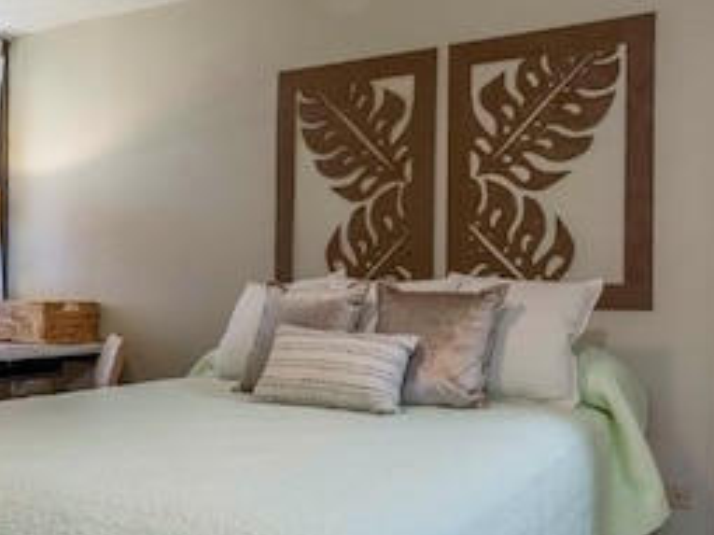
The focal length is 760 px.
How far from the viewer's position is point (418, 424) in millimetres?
1832

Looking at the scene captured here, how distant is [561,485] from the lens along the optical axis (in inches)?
65.0

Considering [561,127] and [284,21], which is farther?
[284,21]

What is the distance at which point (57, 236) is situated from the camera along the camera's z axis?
394 centimetres

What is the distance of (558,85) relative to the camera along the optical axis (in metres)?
2.76

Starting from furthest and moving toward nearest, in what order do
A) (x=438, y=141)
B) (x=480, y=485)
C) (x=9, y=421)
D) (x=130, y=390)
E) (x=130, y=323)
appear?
1. (x=130, y=323)
2. (x=438, y=141)
3. (x=130, y=390)
4. (x=9, y=421)
5. (x=480, y=485)

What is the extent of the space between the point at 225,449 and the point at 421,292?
1.05m

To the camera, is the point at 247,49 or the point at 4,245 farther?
the point at 4,245

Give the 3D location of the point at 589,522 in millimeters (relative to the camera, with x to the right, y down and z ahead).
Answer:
(567, 633, 1869)

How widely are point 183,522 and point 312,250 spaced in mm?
2202

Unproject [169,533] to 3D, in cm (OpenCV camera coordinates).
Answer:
(-26, 37, 101)

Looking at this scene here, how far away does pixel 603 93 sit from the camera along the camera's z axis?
2693 millimetres

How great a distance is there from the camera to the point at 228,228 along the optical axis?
3.43 m

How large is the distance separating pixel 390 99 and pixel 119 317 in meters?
1.74

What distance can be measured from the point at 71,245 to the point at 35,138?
64 cm

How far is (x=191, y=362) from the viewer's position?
3500 mm

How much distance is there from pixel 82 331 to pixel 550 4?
254 centimetres

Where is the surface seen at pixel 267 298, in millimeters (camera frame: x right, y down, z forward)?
(-313, 111, 2572)

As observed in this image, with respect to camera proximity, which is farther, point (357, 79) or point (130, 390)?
point (357, 79)

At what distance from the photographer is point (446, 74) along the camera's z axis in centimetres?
297

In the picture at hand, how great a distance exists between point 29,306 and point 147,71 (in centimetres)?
127

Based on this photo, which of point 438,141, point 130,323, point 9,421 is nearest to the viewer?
point 9,421

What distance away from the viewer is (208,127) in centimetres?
350
